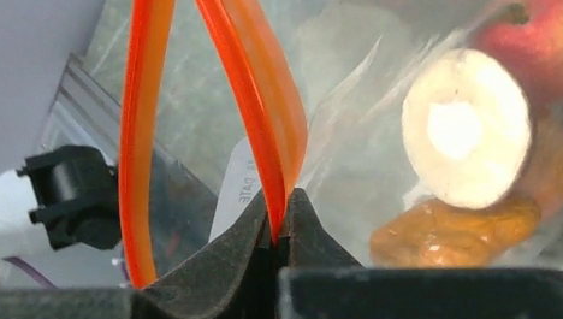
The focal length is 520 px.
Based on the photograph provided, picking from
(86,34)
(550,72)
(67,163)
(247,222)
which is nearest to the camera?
(247,222)

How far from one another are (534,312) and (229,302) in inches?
1.78

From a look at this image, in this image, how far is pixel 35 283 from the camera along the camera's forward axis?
2.472 feet

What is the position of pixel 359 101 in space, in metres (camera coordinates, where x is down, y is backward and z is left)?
(-0.046, -0.408, -0.061)

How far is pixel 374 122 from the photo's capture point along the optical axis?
405 mm

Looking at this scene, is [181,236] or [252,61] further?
[181,236]

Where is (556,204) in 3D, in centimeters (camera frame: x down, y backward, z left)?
(2.3, -26.6, -14.3)

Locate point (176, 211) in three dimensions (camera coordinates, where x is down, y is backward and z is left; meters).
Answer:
(0.053, -0.549, 0.109)

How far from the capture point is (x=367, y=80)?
1.310ft

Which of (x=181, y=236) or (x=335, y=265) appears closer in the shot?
(x=335, y=265)

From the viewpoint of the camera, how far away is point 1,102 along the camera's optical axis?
69.9 centimetres

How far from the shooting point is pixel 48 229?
1.456 ft

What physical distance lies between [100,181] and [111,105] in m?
0.21

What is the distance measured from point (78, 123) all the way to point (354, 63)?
445mm

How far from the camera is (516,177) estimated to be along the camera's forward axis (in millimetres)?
233

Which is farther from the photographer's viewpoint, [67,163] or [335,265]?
[67,163]

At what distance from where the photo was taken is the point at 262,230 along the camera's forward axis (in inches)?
4.25

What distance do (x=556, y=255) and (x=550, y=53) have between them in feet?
0.51

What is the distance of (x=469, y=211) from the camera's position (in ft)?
0.84

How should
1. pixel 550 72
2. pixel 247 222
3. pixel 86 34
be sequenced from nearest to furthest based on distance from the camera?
pixel 247 222, pixel 550 72, pixel 86 34

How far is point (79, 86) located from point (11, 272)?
0.31m

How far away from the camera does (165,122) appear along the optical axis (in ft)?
1.94

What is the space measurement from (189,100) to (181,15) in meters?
0.10
